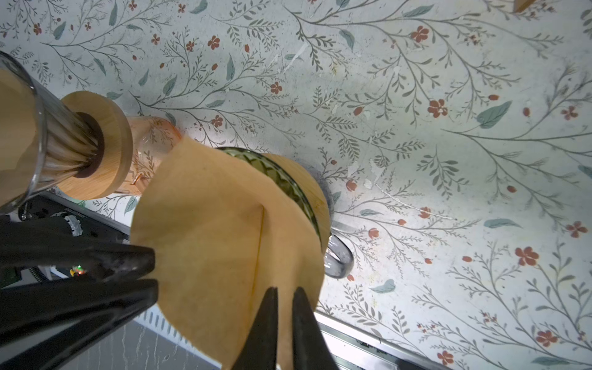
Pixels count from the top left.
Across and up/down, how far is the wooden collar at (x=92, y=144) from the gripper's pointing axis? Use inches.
Left by 7.0 inches, up by 1.1 inches.
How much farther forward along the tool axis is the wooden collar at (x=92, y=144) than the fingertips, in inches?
Roughly 5.0 inches.
